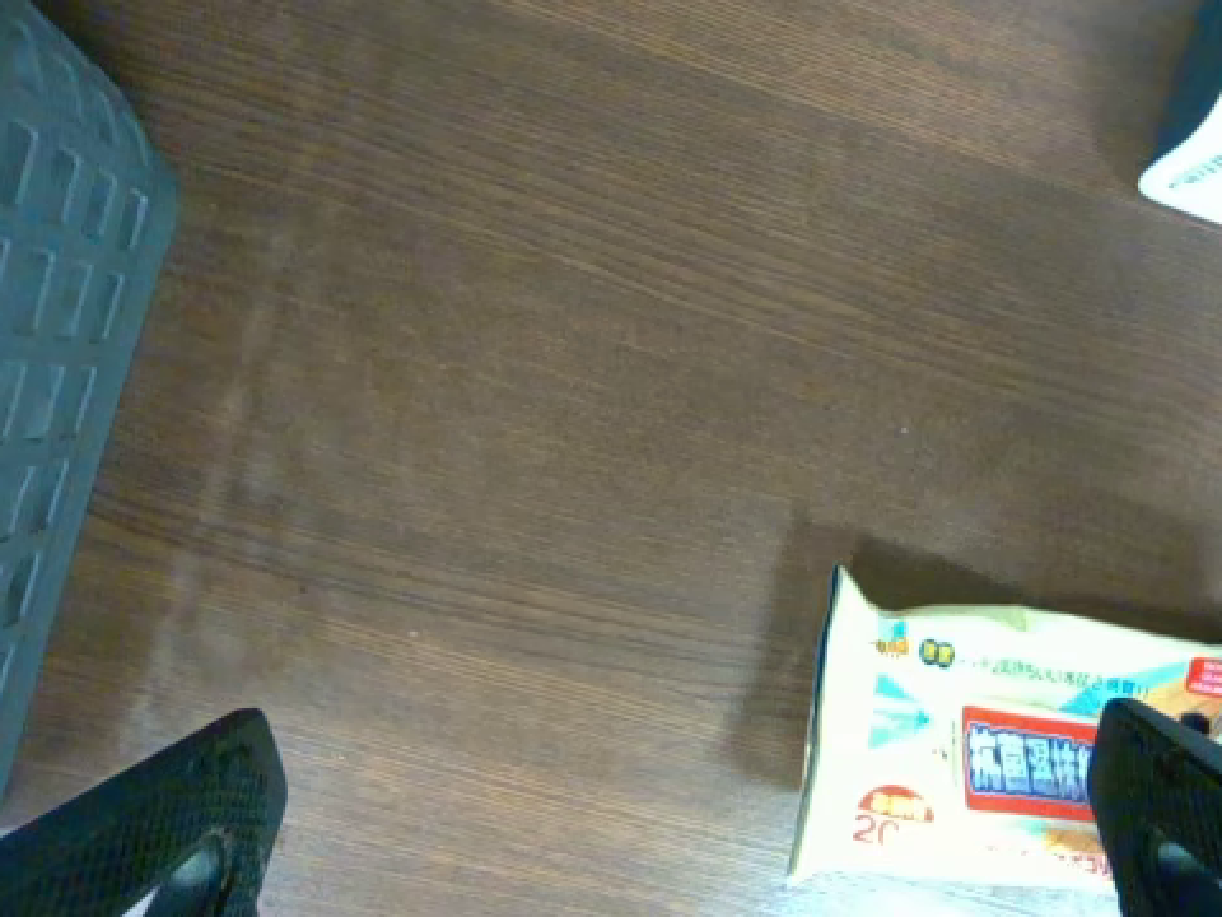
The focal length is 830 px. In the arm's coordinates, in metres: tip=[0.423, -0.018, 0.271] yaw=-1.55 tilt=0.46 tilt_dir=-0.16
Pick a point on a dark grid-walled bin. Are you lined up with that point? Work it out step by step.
Dark grid-walled bin: at (24, 187)
Going straight down, the gripper lands at: (634, 529)
Offset right in the picture: about -0.183 m
Offset up in the picture: about 0.111 m
Picture right, in the arm's axes = (cos(yaw), sin(yaw)) = (cos(-1.55), sin(-1.55)) = (0.021, -1.000)
Picture up, in the arm's axes = (-sin(yaw), cos(yaw)) = (1.000, 0.021)
Move = offset right * picture right + offset up * picture up = -0.183 * (0.021, -1.000) + 0.111 * (1.000, 0.021) = (0.107, 0.185) m
Goal = tip + move = (0.423, -0.018) + (0.107, 0.185) = (0.530, 0.167) m
Distance to move = sqrt(0.107^2 + 0.185^2) = 0.214 m
Lined up (within 0.02 m)? 0.214 >= 0.02, so no
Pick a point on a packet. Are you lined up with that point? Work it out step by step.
Packet: at (963, 689)
Going straight down, the gripper lands at: (634, 529)
Offset right in the picture: about 0.146 m
Offset up in the picture: about -0.068 m
Picture right, in the arm's axes = (cos(yaw), sin(yaw)) = (cos(-1.55), sin(-1.55)) = (0.021, -1.000)
Picture up, in the arm's axes = (-sin(yaw), cos(yaw)) = (1.000, 0.021)
Move = offset right * picture right + offset up * picture up = 0.146 * (0.021, -1.000) + (-0.068) * (1.000, 0.021) = (-0.065, -0.147) m
Goal = tip + move = (0.423, -0.018) + (-0.065, -0.147) = (0.358, -0.165) m
Distance to move = sqrt((-0.065)^2 + (-0.147)^2) = 0.161 m
Lined up (within 0.02 m)? 0.161 >= 0.02, so no
